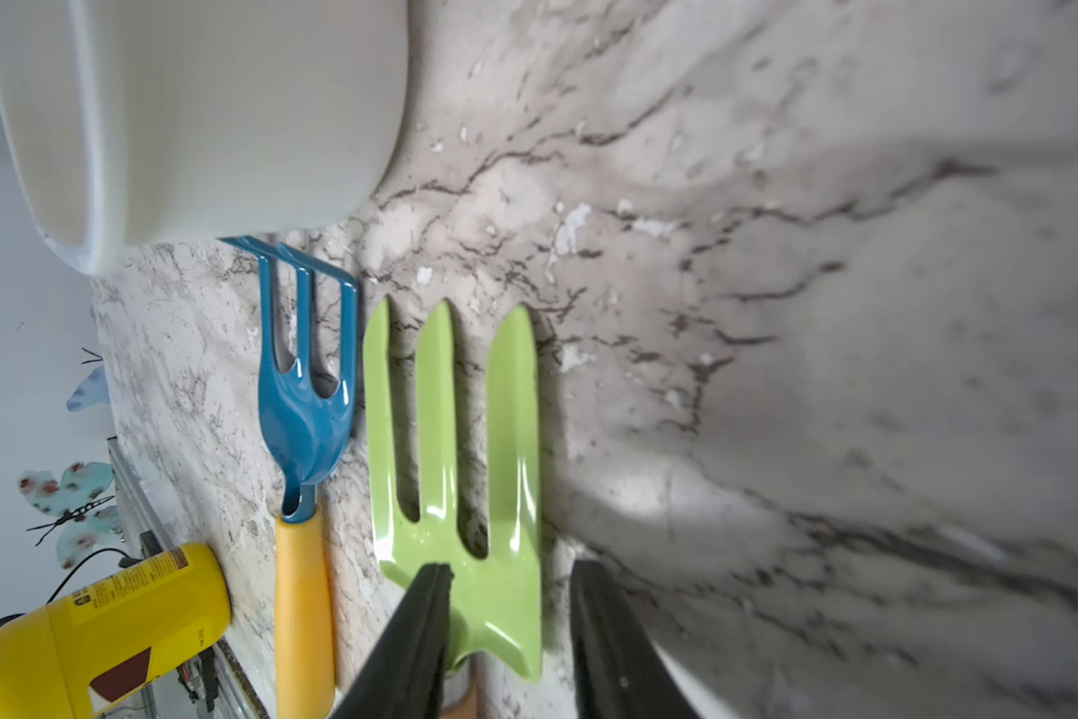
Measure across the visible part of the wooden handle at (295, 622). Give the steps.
Physical size ≈ 2.3 cm
Endpoints: (275, 623), (331, 621)
Size in pixels = √((331 - 275)² + (623 - 621)²) = 56 px
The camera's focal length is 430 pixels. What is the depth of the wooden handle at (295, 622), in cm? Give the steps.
Distance = focal length × physical size / size in pixels = 430 × 2.3 / 56 = 17.7 cm
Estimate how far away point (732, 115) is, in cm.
6.8
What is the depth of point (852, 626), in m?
0.068
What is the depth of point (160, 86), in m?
0.065
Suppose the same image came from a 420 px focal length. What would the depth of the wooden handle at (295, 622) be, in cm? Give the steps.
Distance = focal length × physical size / size in pixels = 420 × 2.3 / 56 = 17.2 cm
